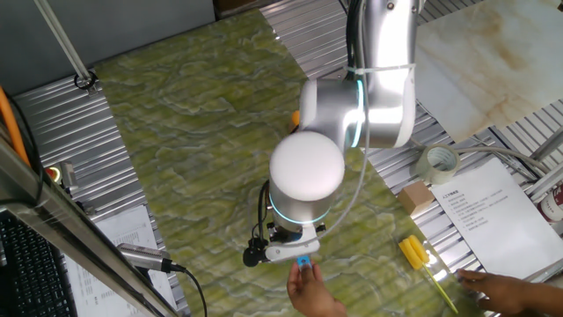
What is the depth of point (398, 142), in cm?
59.2
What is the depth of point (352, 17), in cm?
58.5
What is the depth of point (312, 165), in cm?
47.4
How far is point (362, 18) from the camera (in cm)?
56.7
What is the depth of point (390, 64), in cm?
56.6
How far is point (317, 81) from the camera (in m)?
0.595
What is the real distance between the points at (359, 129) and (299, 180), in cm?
15.5
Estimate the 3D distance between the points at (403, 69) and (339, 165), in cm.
19.3
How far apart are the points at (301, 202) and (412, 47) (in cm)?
27.4
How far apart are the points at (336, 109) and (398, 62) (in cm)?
11.0
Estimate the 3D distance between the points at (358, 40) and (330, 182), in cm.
23.1
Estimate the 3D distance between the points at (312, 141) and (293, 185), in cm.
5.8
